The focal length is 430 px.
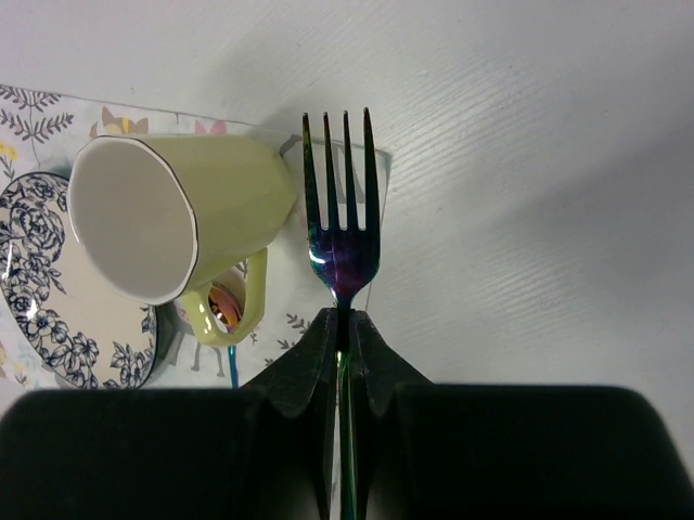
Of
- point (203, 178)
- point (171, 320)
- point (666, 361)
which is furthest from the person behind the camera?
point (171, 320)

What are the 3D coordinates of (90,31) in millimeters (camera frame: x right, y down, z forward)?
(-189, -169, 316)

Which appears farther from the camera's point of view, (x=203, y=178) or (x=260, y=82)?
(x=260, y=82)

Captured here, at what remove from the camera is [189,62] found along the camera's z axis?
0.29m

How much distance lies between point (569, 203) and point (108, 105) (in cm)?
33.0

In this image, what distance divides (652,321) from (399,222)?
0.474 feet

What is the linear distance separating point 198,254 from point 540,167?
0.577 ft

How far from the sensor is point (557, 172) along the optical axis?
219 millimetres

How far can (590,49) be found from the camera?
0.652ft

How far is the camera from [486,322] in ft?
0.84

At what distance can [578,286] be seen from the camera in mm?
231

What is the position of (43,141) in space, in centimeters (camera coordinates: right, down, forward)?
(-26.0, -10.1, 36.6)

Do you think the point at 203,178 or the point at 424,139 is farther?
the point at 424,139

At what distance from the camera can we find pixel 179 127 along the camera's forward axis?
1.004 ft

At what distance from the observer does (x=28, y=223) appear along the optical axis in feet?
1.31

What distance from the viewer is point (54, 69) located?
1.121 ft

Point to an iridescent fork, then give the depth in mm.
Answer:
(345, 254), 135 mm

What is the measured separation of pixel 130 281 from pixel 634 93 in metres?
0.26
